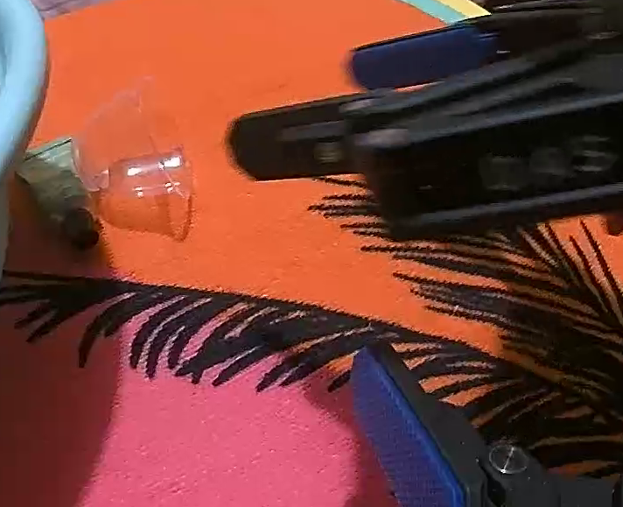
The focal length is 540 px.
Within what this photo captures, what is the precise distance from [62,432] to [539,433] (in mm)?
170

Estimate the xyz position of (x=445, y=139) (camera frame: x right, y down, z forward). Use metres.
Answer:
(0.022, -0.017, 0.083)

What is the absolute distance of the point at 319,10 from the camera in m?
0.359

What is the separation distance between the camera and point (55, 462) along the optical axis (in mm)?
151

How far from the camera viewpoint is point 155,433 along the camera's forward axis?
164 mm

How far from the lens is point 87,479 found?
0.150 m

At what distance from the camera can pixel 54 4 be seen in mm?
434

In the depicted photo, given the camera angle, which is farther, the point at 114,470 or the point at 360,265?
the point at 360,265

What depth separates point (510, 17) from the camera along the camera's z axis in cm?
16.2

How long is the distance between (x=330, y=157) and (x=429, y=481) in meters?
0.074

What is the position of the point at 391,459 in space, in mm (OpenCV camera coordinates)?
(18, 41, 102)

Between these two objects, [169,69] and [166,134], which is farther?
[169,69]

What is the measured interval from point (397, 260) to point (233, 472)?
0.108 meters

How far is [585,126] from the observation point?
78 mm

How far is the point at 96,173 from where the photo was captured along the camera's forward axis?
22.9 centimetres

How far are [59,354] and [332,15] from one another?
294 millimetres

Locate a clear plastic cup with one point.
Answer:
(149, 193)

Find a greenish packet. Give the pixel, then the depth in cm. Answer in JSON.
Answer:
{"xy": [56, 180], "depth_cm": 20.9}

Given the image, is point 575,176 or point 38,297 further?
point 38,297
